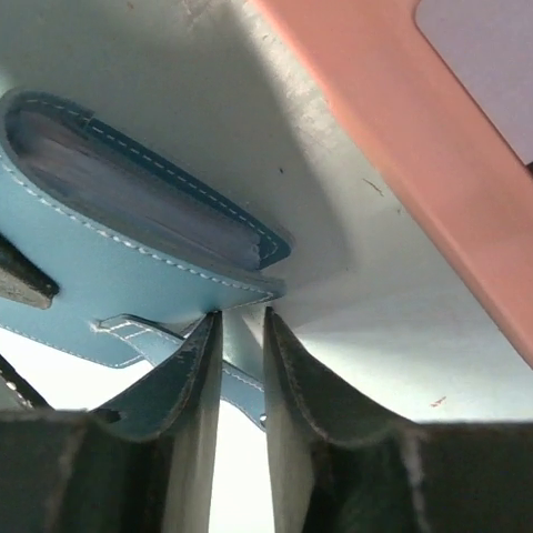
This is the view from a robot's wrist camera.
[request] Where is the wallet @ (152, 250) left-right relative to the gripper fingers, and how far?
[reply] 0.8 inches to the left
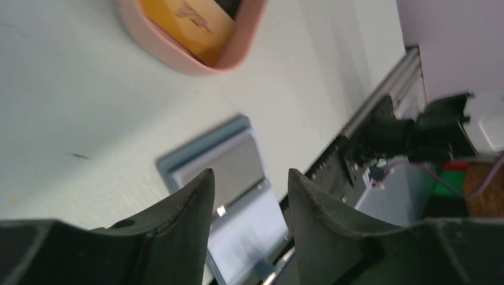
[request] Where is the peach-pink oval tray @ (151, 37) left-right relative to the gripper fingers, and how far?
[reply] 2.7 inches to the left
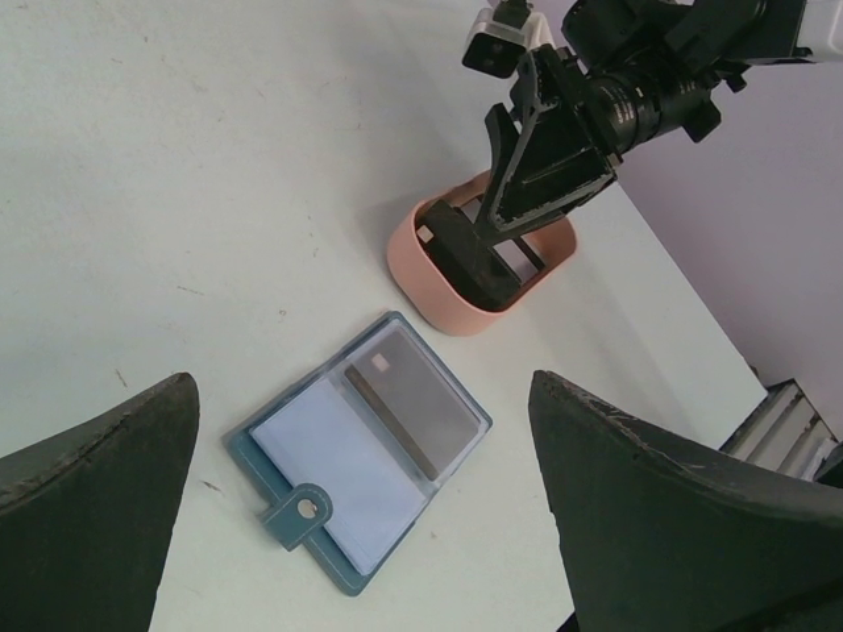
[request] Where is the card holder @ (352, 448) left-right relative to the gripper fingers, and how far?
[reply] 0.3 inches to the left
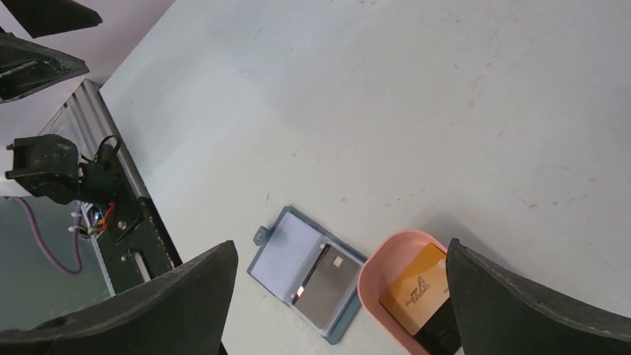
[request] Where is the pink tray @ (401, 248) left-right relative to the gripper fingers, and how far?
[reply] 2.5 inches to the right
